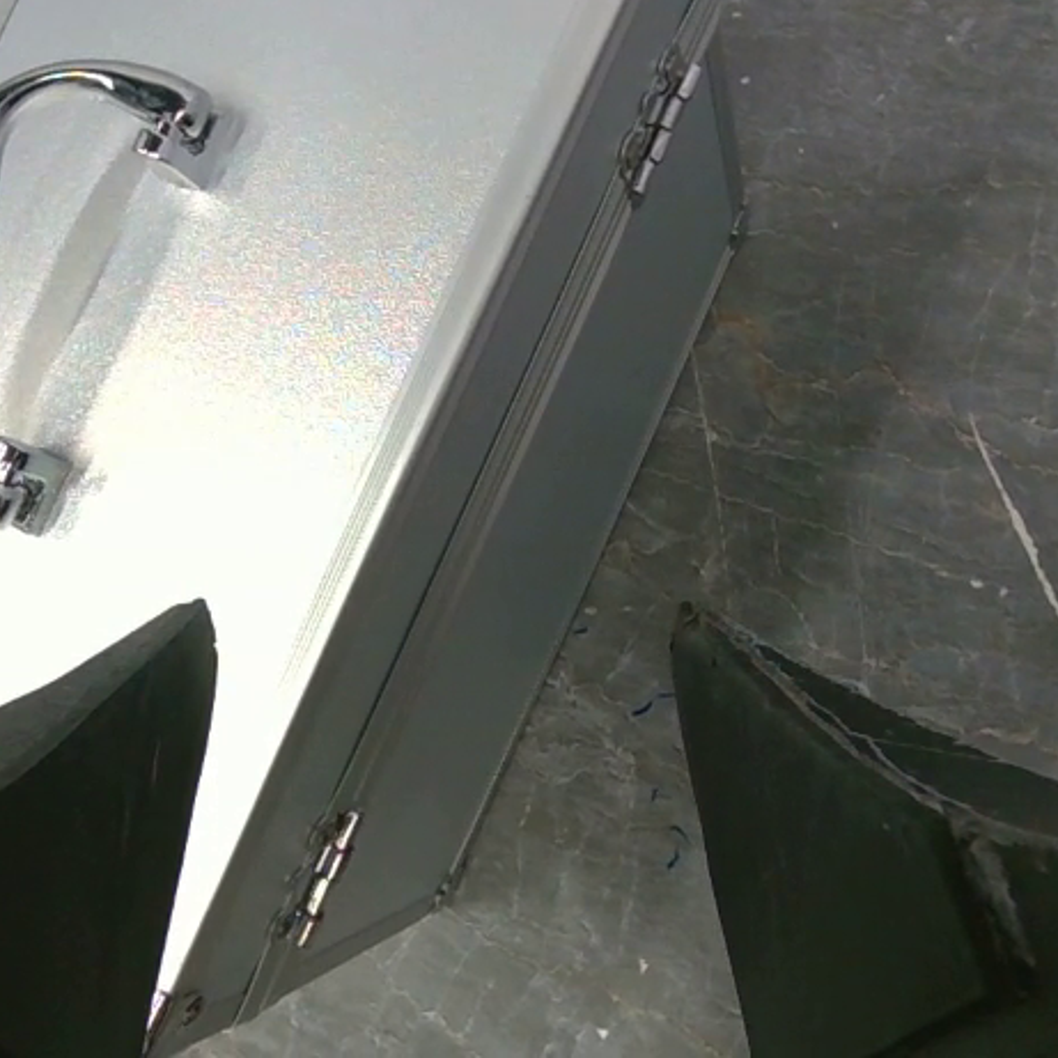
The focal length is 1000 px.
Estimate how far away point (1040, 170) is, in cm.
30.2
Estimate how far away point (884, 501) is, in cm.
30.1
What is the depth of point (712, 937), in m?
0.295
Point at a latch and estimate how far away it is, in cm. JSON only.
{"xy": [338, 845], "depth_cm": 20.9}
